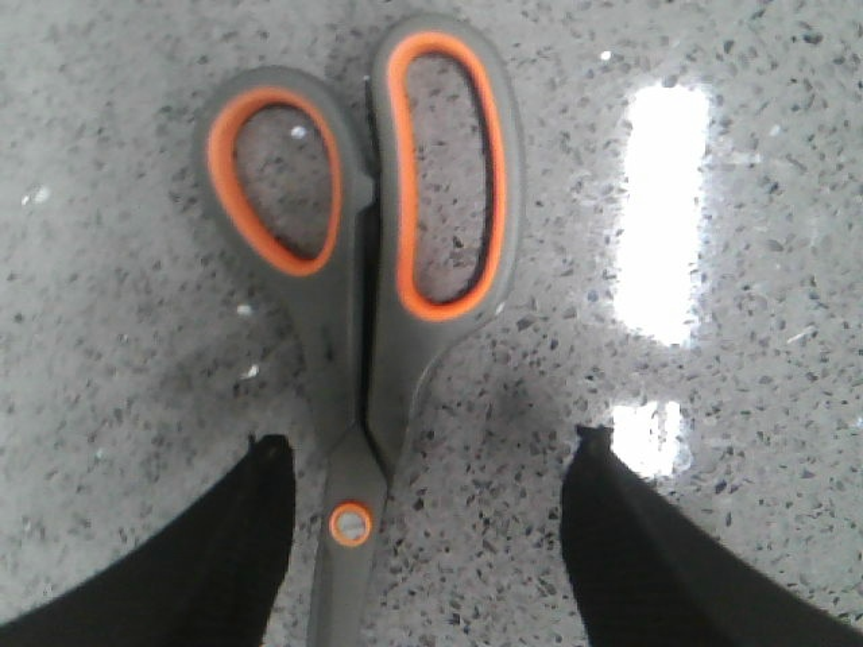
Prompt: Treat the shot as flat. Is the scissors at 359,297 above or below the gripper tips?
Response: above

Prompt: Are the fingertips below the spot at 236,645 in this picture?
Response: no

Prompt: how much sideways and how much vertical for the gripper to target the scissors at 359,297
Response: left by 1.7 cm, up by 1.5 cm

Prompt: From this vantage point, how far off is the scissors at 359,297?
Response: roughly 16.2 cm

